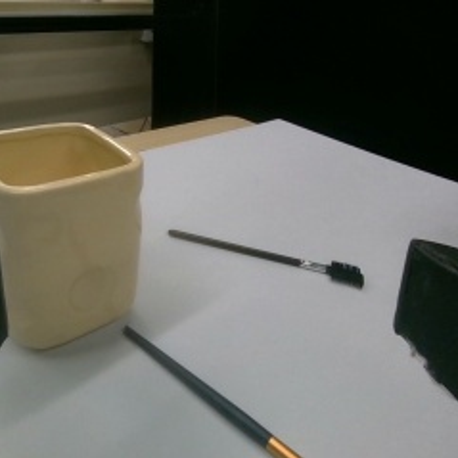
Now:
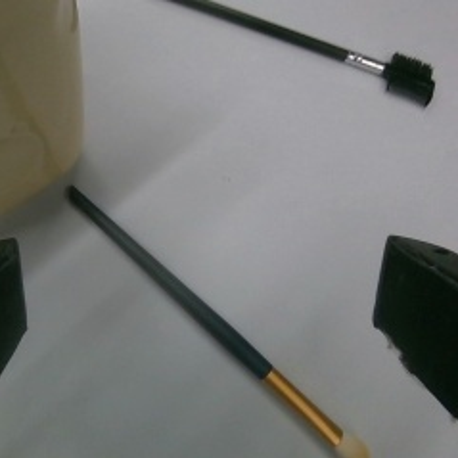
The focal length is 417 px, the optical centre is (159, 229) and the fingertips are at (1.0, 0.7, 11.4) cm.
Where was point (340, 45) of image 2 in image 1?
[295, 257]
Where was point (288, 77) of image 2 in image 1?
[264, 274]
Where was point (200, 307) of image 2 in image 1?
[215, 396]
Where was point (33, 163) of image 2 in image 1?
[98, 301]
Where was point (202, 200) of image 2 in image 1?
[214, 336]
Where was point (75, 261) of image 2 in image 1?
[126, 369]
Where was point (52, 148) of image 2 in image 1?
[114, 296]
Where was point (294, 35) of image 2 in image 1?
[265, 253]
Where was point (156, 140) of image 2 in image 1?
[181, 304]
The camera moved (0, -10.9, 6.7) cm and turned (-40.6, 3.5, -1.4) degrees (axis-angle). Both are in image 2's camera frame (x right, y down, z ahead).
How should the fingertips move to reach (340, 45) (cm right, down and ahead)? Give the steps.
Same point in image 1: (295, 257)
Lens distortion: small
Corrected for the turn = (295, 257) rotated by (40.6, -3.5, 1.4) degrees = (298, -75)
Shift in y = -75 - 45 = -120 px
Pixels from centre = -75 - 229 = -304 px
Depth = (focal length * move down - pixels from centre * move ahead) / shift = (417 * (-10.9) - (-304) * 6.7) / (-120) = (-4545.3 - (-2036.8)) / (-120) = -2508.5 / (-120) = 20.9 cm
Right of the camera ≈ 9.1 cm
Down from the camera ≈ -9.4 cm
From the fingertips = (right, down, depth) - fingertips = (9.1, -9.4, 20.9) - (1.0, 0.7, 11.4) = (8.1, -10.1, 9.5) cm
Would closing now pinch that exact spot? no
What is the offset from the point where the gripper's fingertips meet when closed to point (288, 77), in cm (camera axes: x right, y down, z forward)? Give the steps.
Same point in image 1: (264, 274)
Lens distortion: small
Corrected for the turn = (264, 274) rotated by (40.6, -3.5, 1.4) degrees = (257, -52)
Shift in y = -52 - 77 = -129 px
Pixels from centre = -52 - 229 = -281 px
Depth = (focal length * move down - pixels from centre * move ahead) / shift = (417 * (-10.9) - (-281) * 6.7) / (-129) = (-4545.3 - (-1882.7)) / (-129) = -2662.6 / (-129) = 20.6 cm
Right of the camera = (x - centre x) * depth / focal length = (288 - 159) * 20.6 / 417 = 6.4 cm
Down from the camera = (y - centre y) * depth / focal length = (77 - 229) * 20.6 / 417 = -7.5 cm
From the fingertips = (right, down, depth) - fingertips = (6.4, -7.5, 20.6) - (1.0, 0.7, 11.4) = (5.4, -8.2, 9.2) cm
Would closing now pinch that exact spot? no
